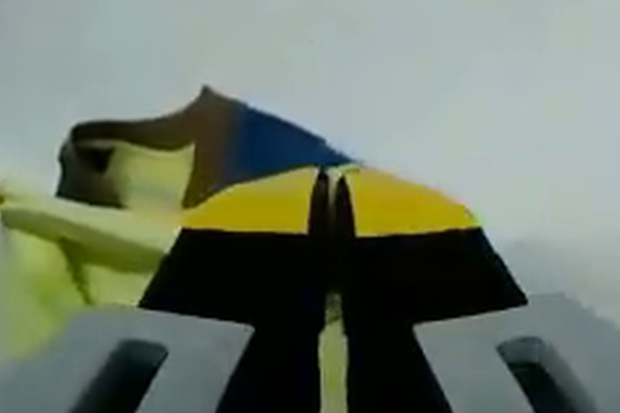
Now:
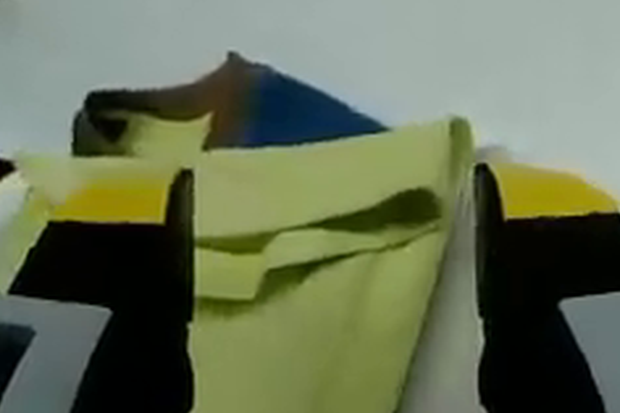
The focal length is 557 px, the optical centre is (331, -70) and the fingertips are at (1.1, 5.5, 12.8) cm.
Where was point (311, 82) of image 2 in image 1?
[282, 115]
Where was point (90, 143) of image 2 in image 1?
[77, 175]
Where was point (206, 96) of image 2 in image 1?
[186, 127]
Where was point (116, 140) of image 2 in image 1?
[103, 171]
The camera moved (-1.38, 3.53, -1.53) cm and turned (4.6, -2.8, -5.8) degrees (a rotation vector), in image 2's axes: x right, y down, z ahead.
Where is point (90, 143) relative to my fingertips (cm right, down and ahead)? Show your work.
In image 1: (77, 175)
Lens distortion: too large to triangulate
Depth: about 29.3 cm
Right of the camera: about -14.4 cm
Down from the camera: about 12.7 cm
From the fingertips = (right, down, depth) - fingertips = (-14.4, 12.7, 29.3) - (1.1, 5.5, 12.8) = (-15.5, 7.2, 16.5) cm
Between the fingers? no
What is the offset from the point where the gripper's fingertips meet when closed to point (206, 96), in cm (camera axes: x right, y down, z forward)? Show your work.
In image 1: (186, 127)
Lens distortion: too large to triangulate
Depth: about 26.2 cm
Right of the camera: about -6.2 cm
Down from the camera: about 8.2 cm
From the fingertips = (right, down, depth) - fingertips = (-6.2, 8.2, 26.2) - (1.1, 5.5, 12.8) = (-7.3, 2.7, 13.4) cm
Between the fingers? no
